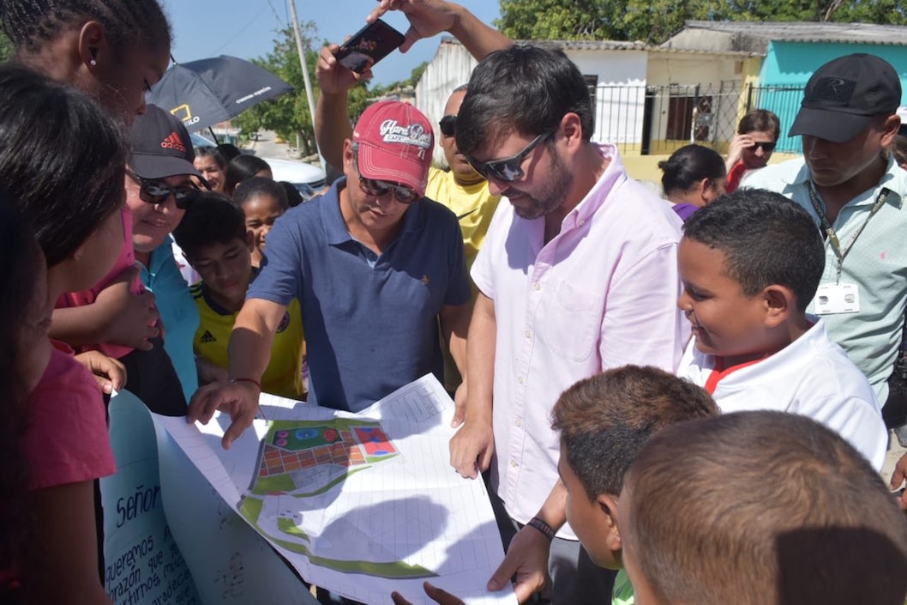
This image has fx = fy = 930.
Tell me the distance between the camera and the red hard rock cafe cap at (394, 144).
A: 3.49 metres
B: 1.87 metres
B
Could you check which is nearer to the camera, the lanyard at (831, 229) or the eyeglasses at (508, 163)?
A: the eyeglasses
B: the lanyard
A
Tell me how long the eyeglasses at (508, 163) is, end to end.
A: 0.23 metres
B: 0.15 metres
B
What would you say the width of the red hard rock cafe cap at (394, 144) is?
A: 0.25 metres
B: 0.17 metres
B
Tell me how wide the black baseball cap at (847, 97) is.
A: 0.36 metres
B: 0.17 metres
B
